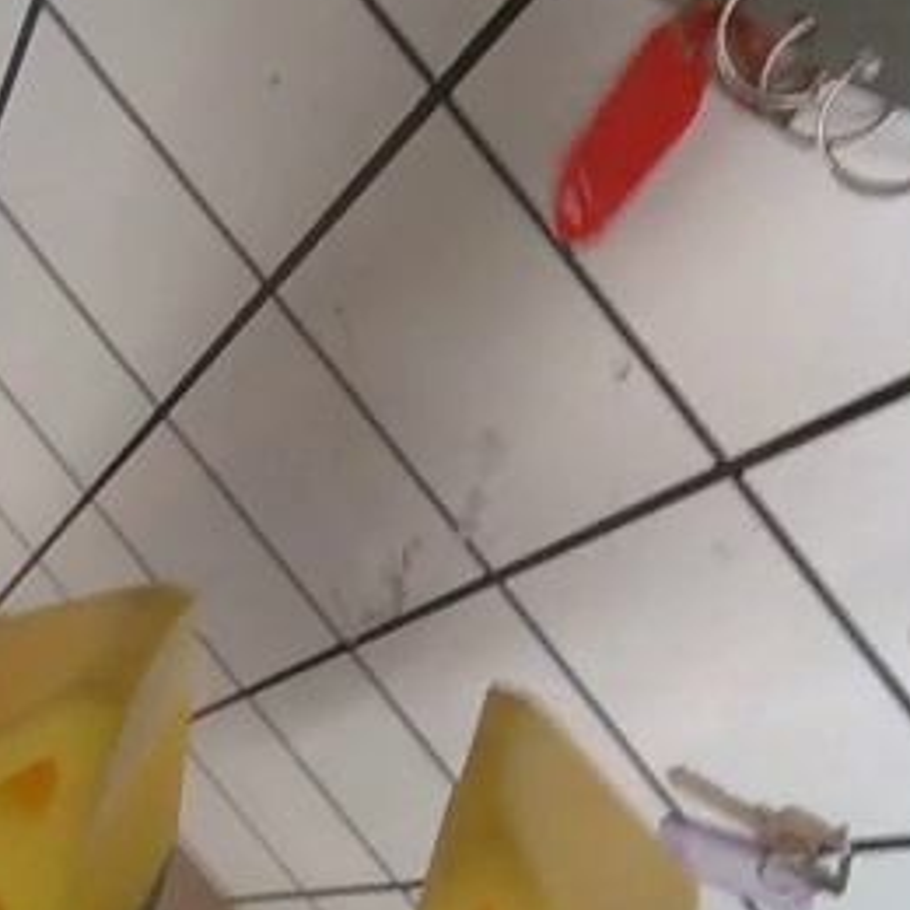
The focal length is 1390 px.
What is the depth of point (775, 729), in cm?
33.3
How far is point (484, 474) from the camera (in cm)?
35.5
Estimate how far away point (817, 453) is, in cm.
27.4
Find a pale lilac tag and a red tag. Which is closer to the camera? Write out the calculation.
Pale lilac tag: at (722, 862), depth ≈ 37.8 cm
Red tag: at (652, 99), depth ≈ 25.1 cm
Compare the depths: 25.1 < 37.8
Closer: red tag
